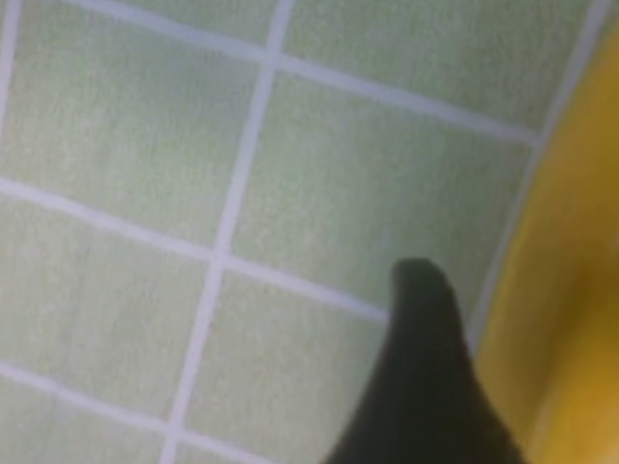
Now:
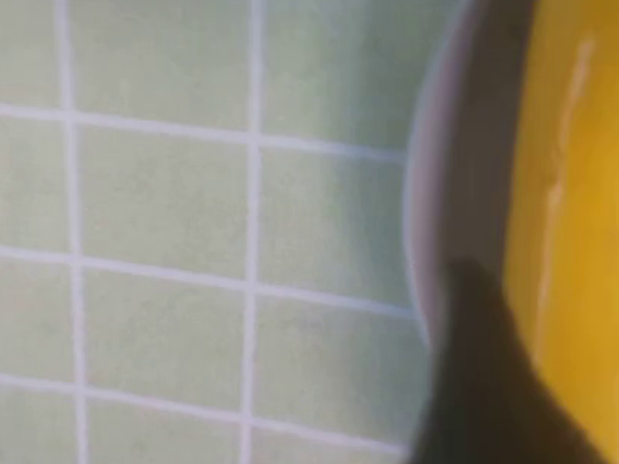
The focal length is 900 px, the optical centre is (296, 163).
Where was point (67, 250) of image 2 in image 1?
[165, 418]
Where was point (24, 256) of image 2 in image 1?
[105, 411]
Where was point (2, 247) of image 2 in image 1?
[78, 394]
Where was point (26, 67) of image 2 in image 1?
[179, 187]
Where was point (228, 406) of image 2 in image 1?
out of view
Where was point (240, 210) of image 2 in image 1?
hidden
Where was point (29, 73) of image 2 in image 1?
[181, 196]
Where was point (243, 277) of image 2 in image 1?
out of view
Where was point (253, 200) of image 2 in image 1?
hidden
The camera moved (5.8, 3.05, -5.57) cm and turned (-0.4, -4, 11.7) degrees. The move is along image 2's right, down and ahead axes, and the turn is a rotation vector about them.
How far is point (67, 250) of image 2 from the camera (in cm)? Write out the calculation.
Match in image 1: (165, 418)
Lens distortion: small
With the camera's turn undone = (165, 418) rotated by (0.4, 4, -11.7) degrees = (282, 425)
Shift in x = 282 - 67 = 215 px
Pixels from centre = 282 - 296 = -14 px
Depth = (focal length × move right - pixels from centre × move ahead) / shift = (900 × 5.8 - (-14) × (-5.57)) / 215 = (5220 - 77.98) / 215 = 5142.02 / 215 = 23.9 cm
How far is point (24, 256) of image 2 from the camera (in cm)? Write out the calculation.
Match in image 1: (105, 411)
Lens distortion: small
With the camera's turn undone = (105, 411) rotated by (0.4, 4, -11.7) degrees = (222, 429)
Shift in x = 222 - 24 = 198 px
Pixels from centre = 222 - 296 = -74 px
Depth = (focal length × move right - pixels from centre × move ahead) / shift = (900 × 5.8 - (-74) × (-5.57)) / 198 = (5220 - 412.18) / 198 = 4807.82 / 198 = 24.3 cm
